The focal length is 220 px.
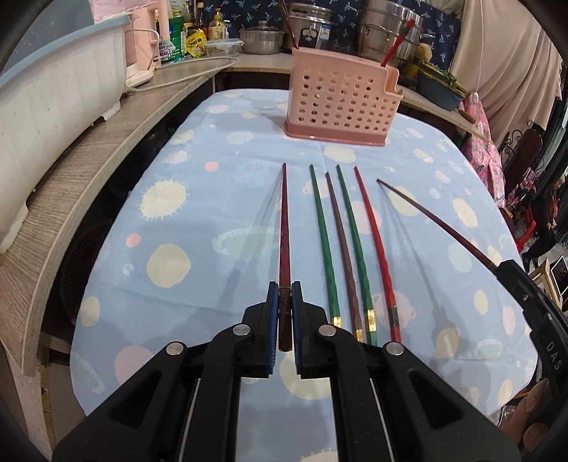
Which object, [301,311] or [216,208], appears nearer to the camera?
[301,311]

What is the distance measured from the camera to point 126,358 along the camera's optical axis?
130 millimetres

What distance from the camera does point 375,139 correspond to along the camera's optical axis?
1.128 ft

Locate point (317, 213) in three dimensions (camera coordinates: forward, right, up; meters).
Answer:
(0.242, 0.036, 0.019)

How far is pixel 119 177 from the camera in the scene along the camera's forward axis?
447 millimetres

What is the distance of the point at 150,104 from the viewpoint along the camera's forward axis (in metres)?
0.271

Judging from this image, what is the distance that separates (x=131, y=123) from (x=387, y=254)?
0.383 m

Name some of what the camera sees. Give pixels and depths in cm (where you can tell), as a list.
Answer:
- green chopstick [322, 235]: 22.4 cm
- pink perforated holder [338, 103]: 28.4 cm
- brown chopstick [344, 247]: 21.7 cm
- bright red chopstick [379, 245]: 22.0 cm
- desk [198, 220]: 22.3 cm
- dark red chopstick [284, 227]

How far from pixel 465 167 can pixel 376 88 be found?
0.326m

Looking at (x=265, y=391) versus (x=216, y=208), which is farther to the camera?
(x=216, y=208)

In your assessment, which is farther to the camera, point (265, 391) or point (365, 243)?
point (365, 243)

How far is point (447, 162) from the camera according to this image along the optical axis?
0.367 meters

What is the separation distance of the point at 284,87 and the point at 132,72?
1.537ft

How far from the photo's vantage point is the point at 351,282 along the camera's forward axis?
0.194m

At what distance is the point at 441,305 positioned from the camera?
18.5 centimetres

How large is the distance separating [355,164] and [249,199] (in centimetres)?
16.9

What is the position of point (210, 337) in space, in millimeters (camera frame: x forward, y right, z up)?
(157, -61, -88)

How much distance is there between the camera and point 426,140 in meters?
0.414
